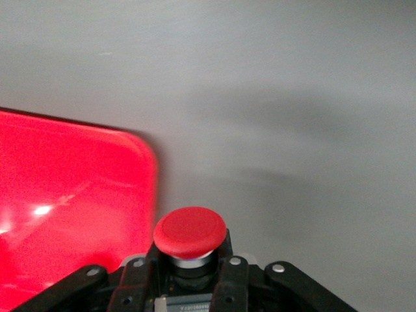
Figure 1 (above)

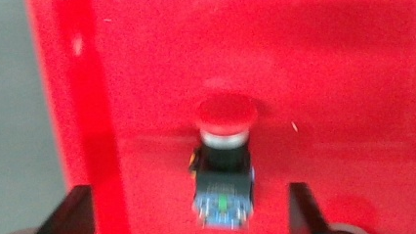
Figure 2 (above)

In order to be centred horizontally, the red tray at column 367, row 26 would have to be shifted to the left.
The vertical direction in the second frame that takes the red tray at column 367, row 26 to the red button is down.
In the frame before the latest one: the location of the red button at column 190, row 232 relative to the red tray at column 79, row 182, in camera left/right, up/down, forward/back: 15 cm right, 1 cm down and 18 cm back
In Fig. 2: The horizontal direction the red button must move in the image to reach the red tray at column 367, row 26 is right.
